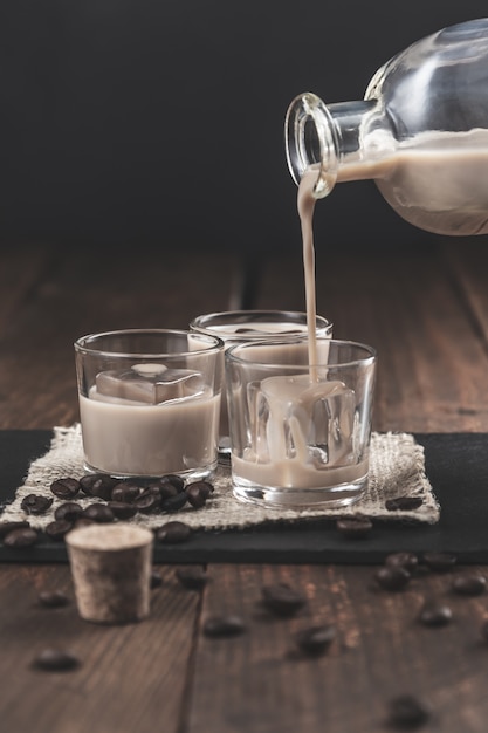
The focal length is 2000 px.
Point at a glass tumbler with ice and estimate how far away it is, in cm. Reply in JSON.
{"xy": [300, 422], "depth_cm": 71.7}
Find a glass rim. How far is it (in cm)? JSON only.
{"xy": [146, 355], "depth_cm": 75.1}
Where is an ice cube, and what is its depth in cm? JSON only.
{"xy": [149, 383], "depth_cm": 75.3}
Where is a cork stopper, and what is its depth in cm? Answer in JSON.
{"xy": [111, 571], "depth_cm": 62.4}
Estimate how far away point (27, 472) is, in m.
0.77
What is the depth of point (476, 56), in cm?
73.2
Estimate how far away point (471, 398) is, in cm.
92.9
